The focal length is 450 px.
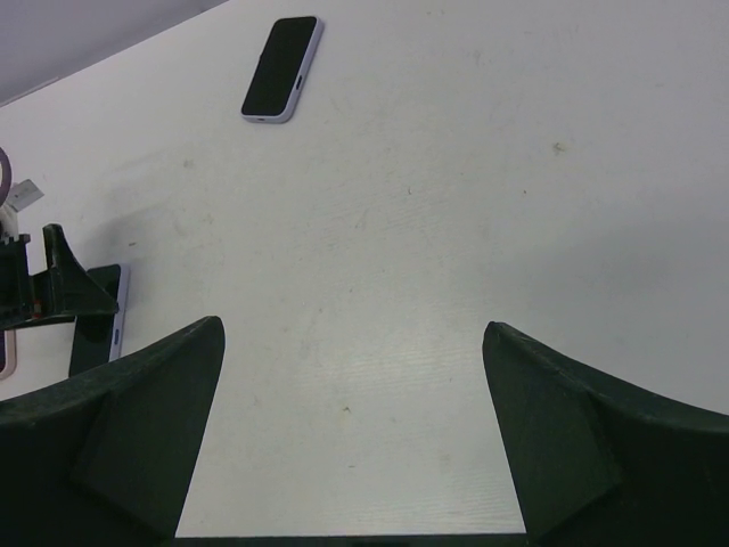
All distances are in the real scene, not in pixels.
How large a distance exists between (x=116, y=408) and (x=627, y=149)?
434 mm

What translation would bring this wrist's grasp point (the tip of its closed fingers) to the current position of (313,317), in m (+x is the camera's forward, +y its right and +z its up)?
(0.307, -0.046, -0.027)

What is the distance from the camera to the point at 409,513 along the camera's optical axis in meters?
0.38

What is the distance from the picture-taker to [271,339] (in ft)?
1.53

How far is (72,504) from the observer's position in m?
0.07

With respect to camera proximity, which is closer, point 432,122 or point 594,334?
point 594,334

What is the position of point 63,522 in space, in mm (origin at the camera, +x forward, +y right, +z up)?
(71, -48, -40)

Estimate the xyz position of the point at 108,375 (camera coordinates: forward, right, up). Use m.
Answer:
(0.092, -0.053, -0.021)

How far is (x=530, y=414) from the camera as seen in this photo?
0.11 metres

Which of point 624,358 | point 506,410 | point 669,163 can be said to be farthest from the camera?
point 669,163

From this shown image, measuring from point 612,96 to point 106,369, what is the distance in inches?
18.04

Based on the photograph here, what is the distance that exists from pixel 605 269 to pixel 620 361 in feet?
0.25

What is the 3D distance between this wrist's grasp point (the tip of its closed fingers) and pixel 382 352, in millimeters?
278

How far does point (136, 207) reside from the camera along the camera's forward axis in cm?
59.5

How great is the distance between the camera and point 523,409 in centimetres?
11.3

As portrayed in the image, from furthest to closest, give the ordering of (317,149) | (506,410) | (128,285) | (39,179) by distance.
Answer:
(39,179) → (128,285) → (317,149) → (506,410)

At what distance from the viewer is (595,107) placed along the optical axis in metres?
0.41

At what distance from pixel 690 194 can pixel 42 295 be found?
24.70 inches

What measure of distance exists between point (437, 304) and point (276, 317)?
0.562ft

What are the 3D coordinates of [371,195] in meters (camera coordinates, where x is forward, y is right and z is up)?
(0.469, 0.010, 0.080)

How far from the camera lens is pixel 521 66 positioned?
446 millimetres

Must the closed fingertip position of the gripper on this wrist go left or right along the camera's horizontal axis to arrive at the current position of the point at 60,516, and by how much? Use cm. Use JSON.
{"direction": "left", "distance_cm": 4.4}

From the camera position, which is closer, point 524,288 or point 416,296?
point 524,288

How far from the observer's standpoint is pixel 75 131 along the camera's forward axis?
69.5 cm

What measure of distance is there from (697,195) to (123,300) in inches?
24.07

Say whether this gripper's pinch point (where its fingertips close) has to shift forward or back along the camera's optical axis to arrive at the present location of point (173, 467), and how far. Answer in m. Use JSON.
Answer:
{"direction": "back", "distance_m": 0.040}

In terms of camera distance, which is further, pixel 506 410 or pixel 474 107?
pixel 474 107
